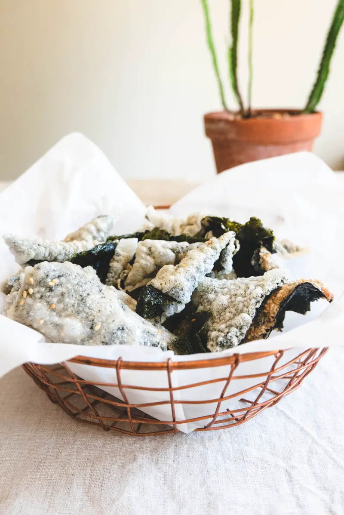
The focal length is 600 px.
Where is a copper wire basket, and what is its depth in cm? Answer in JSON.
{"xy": [214, 409], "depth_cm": 39.8}
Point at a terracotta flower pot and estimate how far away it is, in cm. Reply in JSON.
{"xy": [260, 135], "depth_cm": 73.2}
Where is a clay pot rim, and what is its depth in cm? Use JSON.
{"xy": [262, 119], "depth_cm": 72.3}
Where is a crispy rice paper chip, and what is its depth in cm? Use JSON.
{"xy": [78, 308], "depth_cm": 38.6}
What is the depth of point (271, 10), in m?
0.994
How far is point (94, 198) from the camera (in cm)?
58.8
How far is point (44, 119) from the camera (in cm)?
107.4
